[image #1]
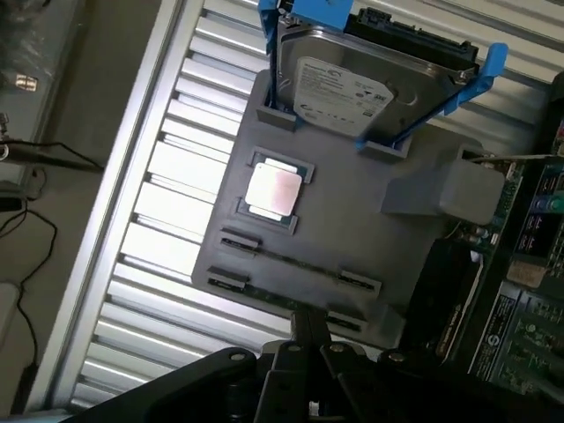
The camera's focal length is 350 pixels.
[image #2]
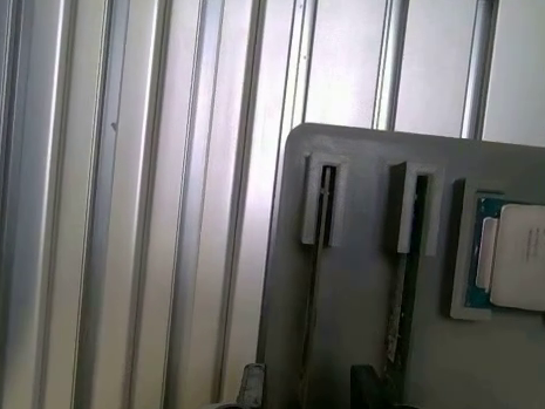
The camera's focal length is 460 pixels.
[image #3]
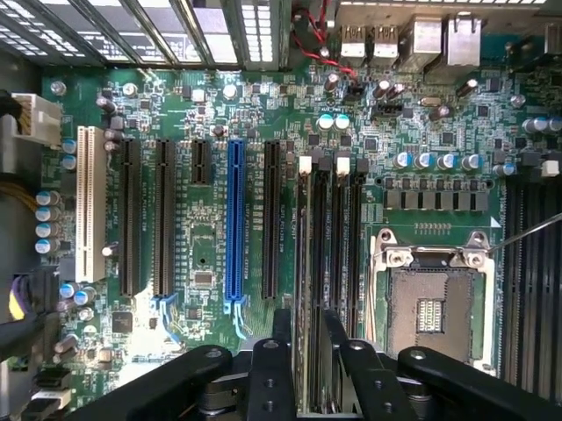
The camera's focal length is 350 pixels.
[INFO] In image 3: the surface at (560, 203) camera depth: 20.2 cm
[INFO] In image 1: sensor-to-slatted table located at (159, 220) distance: 32.4 cm
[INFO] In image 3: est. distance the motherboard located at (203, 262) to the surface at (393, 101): 14.6 cm
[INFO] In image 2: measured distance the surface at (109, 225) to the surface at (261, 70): 9.5 cm
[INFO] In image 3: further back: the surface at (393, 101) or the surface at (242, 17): the surface at (393, 101)
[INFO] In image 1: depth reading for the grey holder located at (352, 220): 31.3 cm
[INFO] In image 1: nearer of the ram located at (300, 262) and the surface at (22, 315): the ram located at (300, 262)
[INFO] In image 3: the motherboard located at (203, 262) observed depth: 20.3 cm
